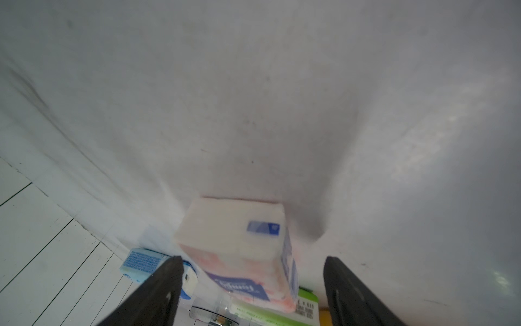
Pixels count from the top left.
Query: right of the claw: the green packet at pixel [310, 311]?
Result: yes
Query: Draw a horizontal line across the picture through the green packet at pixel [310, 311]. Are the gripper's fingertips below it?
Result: no
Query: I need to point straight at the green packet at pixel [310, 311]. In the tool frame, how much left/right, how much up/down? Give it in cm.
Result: right by 4.6 cm, down by 8.3 cm
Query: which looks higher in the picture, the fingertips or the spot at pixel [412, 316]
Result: the fingertips
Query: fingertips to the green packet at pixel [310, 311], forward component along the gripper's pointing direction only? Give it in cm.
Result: 2.2 cm
